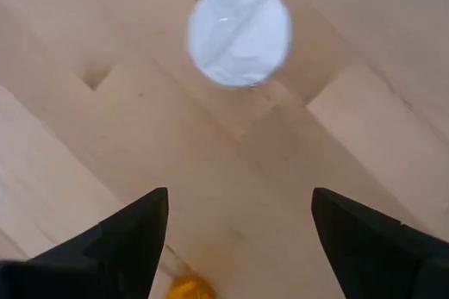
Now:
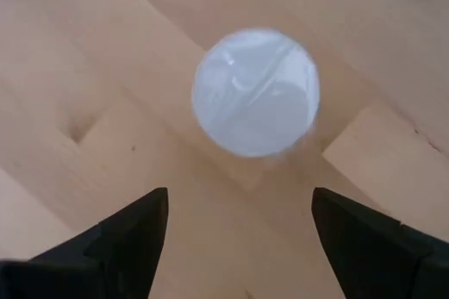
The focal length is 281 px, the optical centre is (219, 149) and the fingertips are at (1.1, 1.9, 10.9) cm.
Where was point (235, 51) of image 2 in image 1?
out of view
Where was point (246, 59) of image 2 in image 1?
[227, 5]
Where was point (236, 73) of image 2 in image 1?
[221, 17]
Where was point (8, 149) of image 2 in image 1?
[36, 94]
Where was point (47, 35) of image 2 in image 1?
out of view
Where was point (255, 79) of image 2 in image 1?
[236, 21]
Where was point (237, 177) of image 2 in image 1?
[229, 126]
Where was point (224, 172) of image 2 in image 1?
[218, 120]
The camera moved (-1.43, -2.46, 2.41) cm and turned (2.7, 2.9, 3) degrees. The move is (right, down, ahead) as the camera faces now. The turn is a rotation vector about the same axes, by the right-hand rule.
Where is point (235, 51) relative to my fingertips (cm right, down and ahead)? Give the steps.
Match in image 1: out of view, so can't triangulate
Estimated depth ≈ 9.9 cm
Right of the camera = (x - centre x) * depth / focal length = (235 - 219) * 9.9 / 281 = 0.6 cm
Down from the camera = (y - centre y) * depth / focal length = (51 - 149) * 9.9 / 281 = -3.5 cm
Offset = (right, down, depth) - fingertips = (0.6, -3.5, 9.9) - (1.1, 1.9, 10.9) = (-0.5, -5.4, -1.0) cm
Is that point where the fingertips would close? no
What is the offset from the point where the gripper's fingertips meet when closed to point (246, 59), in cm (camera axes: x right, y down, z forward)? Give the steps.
Match in image 1: (227, 5)
Lens distortion: small
Without the rotation = (227, 5) rotated by (-2.7, -2.9, -3) degrees = (206, 21)
Parallax in x = 206 - 246 = -40 px
Pixels from centre = 206 - 219 = -13 px
Depth = (focal length * move right - pixels from centre * move ahead) / parallax = (281 * (-1.43) - (-13) * 2.41) / (-40) = (-401.83 - (-31.33)) / (-40) = -370.5 / (-40) = 9.3 cm
Right of the camera = (x - centre x) * depth / focal length = (246 - 219) * 9.3 / 281 = 0.9 cm
Down from the camera = (y - centre y) * depth / focal length = (59 - 149) * 9.3 / 281 = -3.0 cm
Offset = (right, down, depth) - fingertips = (0.9, -3.0, 9.3) - (1.1, 1.9, 10.9) = (-0.2, -4.9, -1.6) cm
Is that point where the fingertips would close? no
